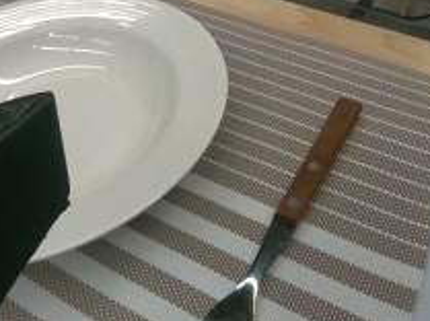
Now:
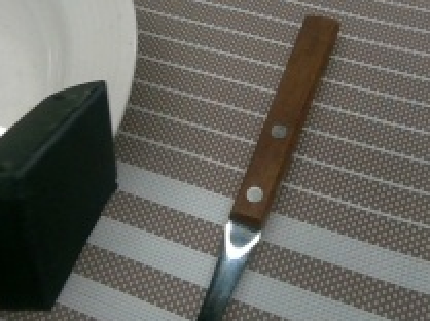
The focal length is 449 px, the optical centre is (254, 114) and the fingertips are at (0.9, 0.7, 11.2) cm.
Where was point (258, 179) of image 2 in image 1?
[297, 194]
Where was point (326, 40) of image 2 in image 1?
[351, 114]
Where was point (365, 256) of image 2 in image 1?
[367, 258]
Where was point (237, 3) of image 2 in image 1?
[292, 85]
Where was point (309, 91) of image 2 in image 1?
[337, 146]
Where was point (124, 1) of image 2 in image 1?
[221, 67]
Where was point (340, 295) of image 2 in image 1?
[347, 281]
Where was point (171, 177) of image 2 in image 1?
[233, 190]
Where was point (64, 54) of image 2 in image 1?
[173, 100]
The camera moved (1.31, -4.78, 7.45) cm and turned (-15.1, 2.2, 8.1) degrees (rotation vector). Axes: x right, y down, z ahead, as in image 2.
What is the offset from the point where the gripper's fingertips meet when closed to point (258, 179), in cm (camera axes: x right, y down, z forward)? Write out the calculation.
Match in image 1: (297, 194)
Lens distortion: small
With the camera's turn undone = (297, 194) rotated by (15.1, -2.2, -8.1) degrees = (282, 70)
Shift in y = 70 - 179 = -109 px
Pixels from centre = 70 - 114 = -44 px
Depth = (focal length × move down - pixels from centre × move ahead) / shift = (449 × (-4.78) - (-44) × 7.45) / (-109) = (-2146.22 - (-327.8)) / (-109) = -1818.42 / (-109) = 16.7 cm
Right of the camera = (x - centre x) × depth / focal length = (258 - 254) × 16.7 / 449 = 0.1 cm
Down from the camera = (y - centre y) × depth / focal length = (179 - 114) × 16.7 / 449 = 2.4 cm
From the fingertips = (right, down, depth) - fingertips = (0.1, 2.4, 16.7) - (0.9, 0.7, 11.2) = (-0.8, 1.7, 5.5) cm
Would the fingertips close on that exact spot? no
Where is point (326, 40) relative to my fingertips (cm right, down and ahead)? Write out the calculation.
Match in image 1: (351, 114)
Lens distortion: small
With the camera's turn undone = (351, 114) rotated by (15.1, -2.2, -8.1) degrees = (327, -19)
Shift in y = -19 - 40 = -59 px
Pixels from centre = -19 - 114 = -133 px
Depth = (focal length × move down - pixels from centre × move ahead) / shift = (449 × (-4.78) - (-133) × 7.45) / (-59) = (-2146.22 - (-990.85)) / (-59) = -1155.37 / (-59) = 19.6 cm
Right of the camera = (x - centre x) × depth / focal length = (326 - 254) × 19.6 / 449 = 3.1 cm
Down from the camera = (y - centre y) × depth / focal length = (40 - 114) × 19.6 / 449 = -3.2 cm
From the fingertips = (right, down, depth) - fingertips = (3.1, -3.2, 19.6) - (0.9, 0.7, 11.2) = (2.2, -3.9, 8.4) cm
Would the fingertips close on that exact spot? no
